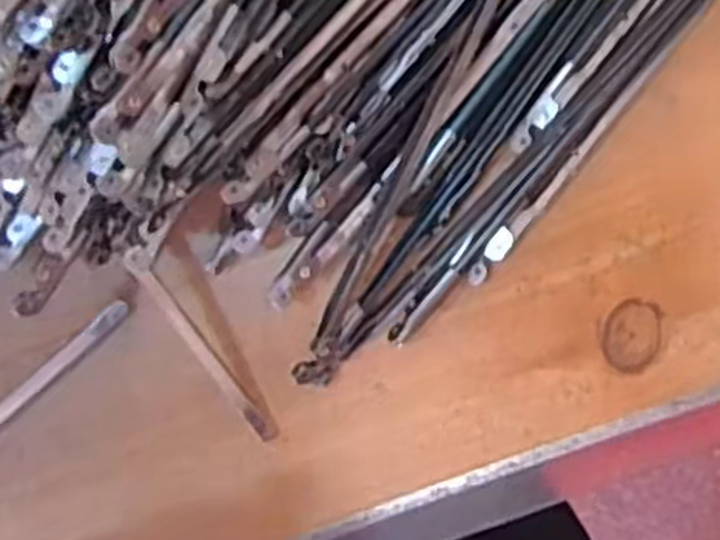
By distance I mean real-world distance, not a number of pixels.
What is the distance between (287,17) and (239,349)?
10.4cm

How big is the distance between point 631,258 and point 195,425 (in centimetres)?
13.8

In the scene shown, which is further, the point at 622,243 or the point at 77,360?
the point at 77,360

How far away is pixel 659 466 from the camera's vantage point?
892 mm

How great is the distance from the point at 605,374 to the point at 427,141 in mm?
83

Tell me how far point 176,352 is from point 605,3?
0.159 m

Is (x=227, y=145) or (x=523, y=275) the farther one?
(x=523, y=275)

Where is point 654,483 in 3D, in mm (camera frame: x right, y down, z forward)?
(283, 202, 892)

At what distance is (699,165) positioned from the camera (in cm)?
24.8

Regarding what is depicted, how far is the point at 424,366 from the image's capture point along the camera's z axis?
0.274 m

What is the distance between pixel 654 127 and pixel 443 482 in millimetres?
119

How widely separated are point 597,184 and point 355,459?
10.9cm

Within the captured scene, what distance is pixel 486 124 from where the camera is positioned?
25.1 centimetres

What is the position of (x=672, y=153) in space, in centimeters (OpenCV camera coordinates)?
(8.6, -3.2, 24.9)

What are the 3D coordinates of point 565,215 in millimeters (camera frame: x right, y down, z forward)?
(58, -16, 258)

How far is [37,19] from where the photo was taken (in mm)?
214

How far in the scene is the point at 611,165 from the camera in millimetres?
252

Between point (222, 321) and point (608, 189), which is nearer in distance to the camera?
point (608, 189)

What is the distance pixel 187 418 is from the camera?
0.963ft

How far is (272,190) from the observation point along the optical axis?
0.259m

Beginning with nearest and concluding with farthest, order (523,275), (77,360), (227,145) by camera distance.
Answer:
(227,145) < (523,275) < (77,360)

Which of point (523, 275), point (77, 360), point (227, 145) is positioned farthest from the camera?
point (77, 360)

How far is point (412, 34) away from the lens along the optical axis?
0.786ft
